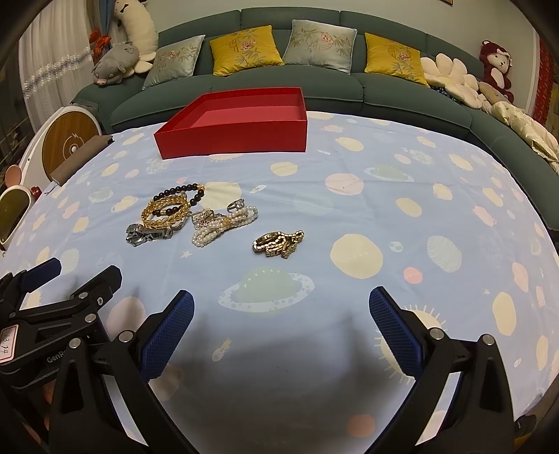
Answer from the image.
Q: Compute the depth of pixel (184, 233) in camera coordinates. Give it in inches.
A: 8.1
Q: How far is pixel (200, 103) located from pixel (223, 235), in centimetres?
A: 39.4
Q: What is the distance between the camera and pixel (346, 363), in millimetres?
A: 121
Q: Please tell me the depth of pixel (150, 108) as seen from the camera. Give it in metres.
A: 0.853
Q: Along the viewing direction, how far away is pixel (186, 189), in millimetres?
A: 253
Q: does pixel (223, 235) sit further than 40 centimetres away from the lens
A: nope
